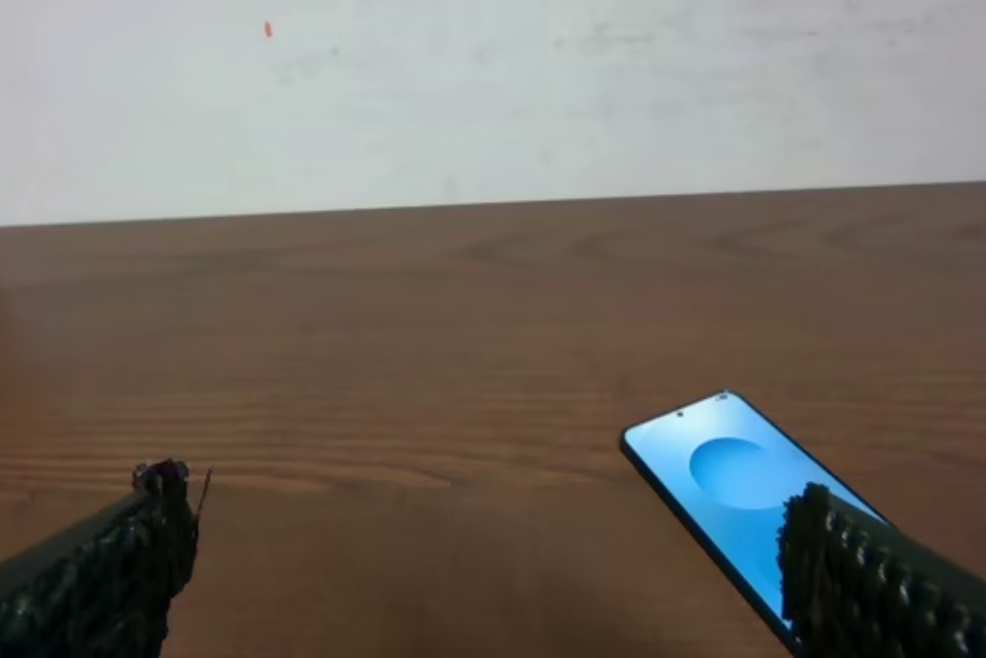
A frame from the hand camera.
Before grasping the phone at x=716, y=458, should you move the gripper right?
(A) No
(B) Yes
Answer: B
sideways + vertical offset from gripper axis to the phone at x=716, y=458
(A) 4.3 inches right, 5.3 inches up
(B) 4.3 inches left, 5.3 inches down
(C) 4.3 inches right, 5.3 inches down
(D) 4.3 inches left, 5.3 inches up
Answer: C
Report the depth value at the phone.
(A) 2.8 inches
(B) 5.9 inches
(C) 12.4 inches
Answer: C
